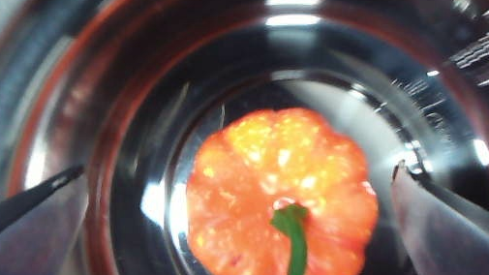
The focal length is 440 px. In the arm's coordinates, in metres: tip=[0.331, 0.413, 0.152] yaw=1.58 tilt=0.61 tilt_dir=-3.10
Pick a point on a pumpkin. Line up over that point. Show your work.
Pumpkin: pixel (281, 196)
Where the gripper would land: (241, 179)
Gap right in the image ≈ 0.014 m
Gap up in the image ≈ -0.005 m
Image right, in the arm's axes = (cos(yaw), sin(yaw)) = (cos(1.58), sin(1.58)) = (-0.009, 1.000)
Image up, in the arm's axes = (-sin(yaw), cos(yaw)) = (-1.000, -0.009)
Move = gap right * image right + gap up * image up = 0.014 * (-0.009, 1.000) + (-0.005) * (-1.000, -0.009) = (0.005, 0.014) m
Goal = tip + move = (0.331, 0.413) + (0.005, 0.014) = (0.336, 0.427) m
Distance to move = sqrt(0.005^2 + 0.014^2) = 0.015 m
Lined up before the move (within 0.02 m)? 0.015 < 0.02, so yes
